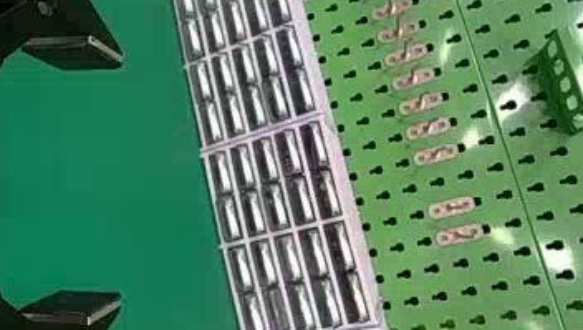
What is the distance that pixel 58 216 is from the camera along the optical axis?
332 millimetres

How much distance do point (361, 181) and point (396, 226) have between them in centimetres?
10.5

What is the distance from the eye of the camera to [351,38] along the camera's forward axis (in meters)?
0.726

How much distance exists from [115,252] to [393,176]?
0.486m

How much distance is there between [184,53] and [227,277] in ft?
1.329

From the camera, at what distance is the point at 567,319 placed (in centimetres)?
57.0

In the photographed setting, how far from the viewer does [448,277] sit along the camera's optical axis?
2.057 ft

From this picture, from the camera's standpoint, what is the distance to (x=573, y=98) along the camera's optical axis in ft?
1.850

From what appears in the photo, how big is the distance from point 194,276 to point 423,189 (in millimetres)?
424

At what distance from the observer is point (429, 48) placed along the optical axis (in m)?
0.685

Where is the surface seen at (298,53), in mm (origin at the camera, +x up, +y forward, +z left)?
(179, 586, -12)

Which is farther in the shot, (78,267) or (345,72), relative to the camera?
(345,72)

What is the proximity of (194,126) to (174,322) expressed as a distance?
0.323m

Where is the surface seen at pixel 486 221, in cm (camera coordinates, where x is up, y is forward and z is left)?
(-9.8, 62.0, -33.9)

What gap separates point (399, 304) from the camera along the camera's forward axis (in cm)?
64.5

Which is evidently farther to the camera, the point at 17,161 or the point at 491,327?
the point at 491,327

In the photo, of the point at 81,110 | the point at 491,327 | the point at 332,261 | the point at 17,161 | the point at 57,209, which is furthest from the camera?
the point at 491,327

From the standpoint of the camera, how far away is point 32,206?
0.306m

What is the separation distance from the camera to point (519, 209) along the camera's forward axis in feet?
1.995

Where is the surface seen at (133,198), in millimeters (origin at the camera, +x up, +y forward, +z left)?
(-41, 438, 196)

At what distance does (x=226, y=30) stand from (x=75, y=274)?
0.461m

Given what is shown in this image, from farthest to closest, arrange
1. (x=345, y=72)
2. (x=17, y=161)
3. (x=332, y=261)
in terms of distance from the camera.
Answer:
(x=345, y=72)
(x=332, y=261)
(x=17, y=161)
